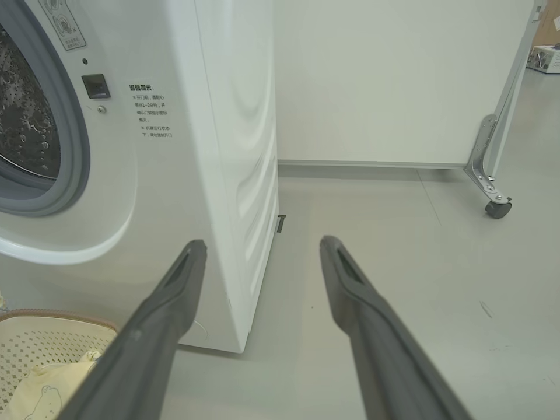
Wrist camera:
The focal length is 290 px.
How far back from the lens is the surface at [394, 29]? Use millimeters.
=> about 741 millimeters
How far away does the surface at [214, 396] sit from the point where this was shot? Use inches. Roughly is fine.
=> about 19 inches
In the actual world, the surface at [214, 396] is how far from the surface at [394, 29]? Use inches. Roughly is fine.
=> about 36 inches
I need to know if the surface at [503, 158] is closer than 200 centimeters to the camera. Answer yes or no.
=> yes
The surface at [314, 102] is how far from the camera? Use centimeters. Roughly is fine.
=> about 87 centimeters
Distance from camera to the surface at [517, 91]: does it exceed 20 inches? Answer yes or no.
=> yes
